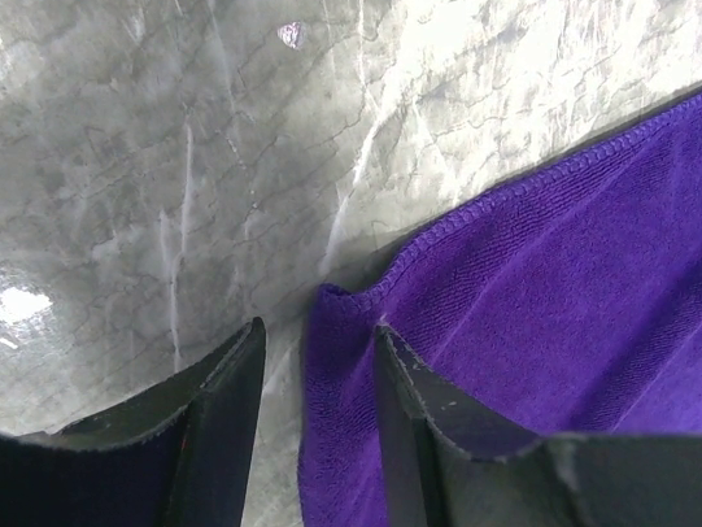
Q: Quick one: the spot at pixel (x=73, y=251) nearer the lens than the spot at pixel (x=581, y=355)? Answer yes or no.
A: yes
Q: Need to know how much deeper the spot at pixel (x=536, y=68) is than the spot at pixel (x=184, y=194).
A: 3.3 cm
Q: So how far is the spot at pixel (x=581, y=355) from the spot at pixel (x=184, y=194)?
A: 18.8 cm
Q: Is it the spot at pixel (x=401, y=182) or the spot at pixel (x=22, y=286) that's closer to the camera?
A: the spot at pixel (x=22, y=286)
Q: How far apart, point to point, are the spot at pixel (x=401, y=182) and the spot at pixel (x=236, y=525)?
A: 10.2 cm
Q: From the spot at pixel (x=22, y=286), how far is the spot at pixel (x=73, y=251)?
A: 1.4 cm
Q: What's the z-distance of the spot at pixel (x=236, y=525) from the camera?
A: 11.4 cm
